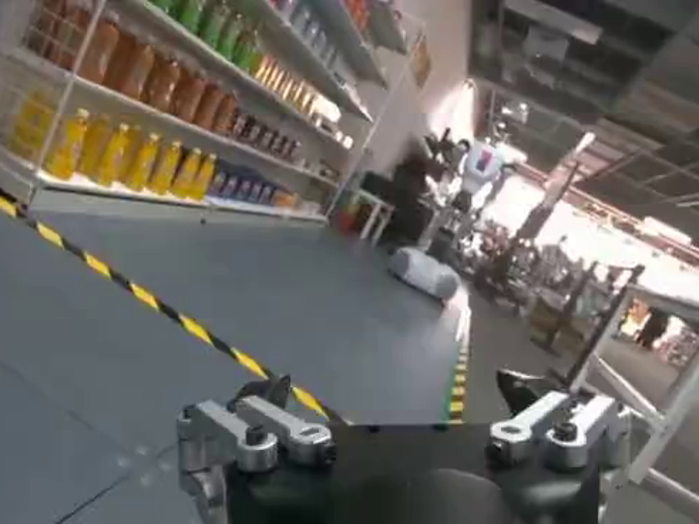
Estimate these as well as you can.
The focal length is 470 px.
Judging by eye, point (9, 204) is 156 cm from the camera.
Point (387, 319) has a depth from the camera of 262 cm.
Comparing point (175, 218) and point (291, 143), the more distant object is point (291, 143).
Point (323, 275) sits 293 cm from the camera.
